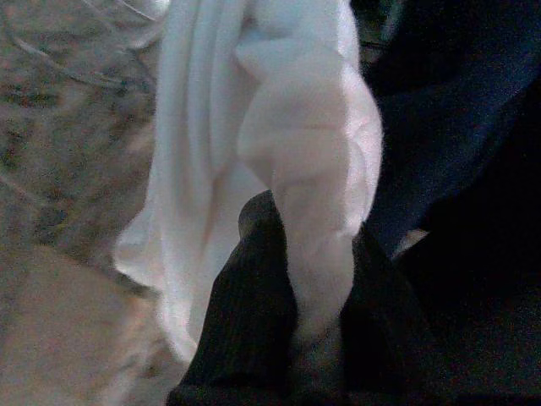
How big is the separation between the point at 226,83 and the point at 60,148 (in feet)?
3.29

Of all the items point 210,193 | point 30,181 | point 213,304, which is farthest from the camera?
point 30,181

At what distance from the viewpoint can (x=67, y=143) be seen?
36.47 inches

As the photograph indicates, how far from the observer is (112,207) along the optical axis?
844 millimetres

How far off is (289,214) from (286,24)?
0.145 feet

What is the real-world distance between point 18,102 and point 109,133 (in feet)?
0.98

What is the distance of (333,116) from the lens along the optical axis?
2.44 inches

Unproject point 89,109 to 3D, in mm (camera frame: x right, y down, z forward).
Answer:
(-537, -267, 1005)

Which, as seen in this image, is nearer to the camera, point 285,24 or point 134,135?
point 285,24

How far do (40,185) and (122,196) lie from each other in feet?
0.69

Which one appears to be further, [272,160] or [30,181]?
[30,181]

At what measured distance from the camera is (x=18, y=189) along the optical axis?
84.1 centimetres

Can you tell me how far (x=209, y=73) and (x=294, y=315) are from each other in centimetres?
6.6

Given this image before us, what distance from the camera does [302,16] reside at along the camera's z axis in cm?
7.5

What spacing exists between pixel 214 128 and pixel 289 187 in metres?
0.04

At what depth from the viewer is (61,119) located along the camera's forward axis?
3.185 ft

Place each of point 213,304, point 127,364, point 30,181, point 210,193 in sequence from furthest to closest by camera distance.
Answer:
point 30,181, point 127,364, point 210,193, point 213,304

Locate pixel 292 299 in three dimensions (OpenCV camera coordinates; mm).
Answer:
(4, 17, 57)

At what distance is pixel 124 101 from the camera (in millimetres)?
1034

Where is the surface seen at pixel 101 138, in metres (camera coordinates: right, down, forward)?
(-0.473, -0.172, 0.948)

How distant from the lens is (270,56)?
74 mm

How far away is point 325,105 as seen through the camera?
0.06 m

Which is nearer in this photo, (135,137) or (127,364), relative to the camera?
(127,364)
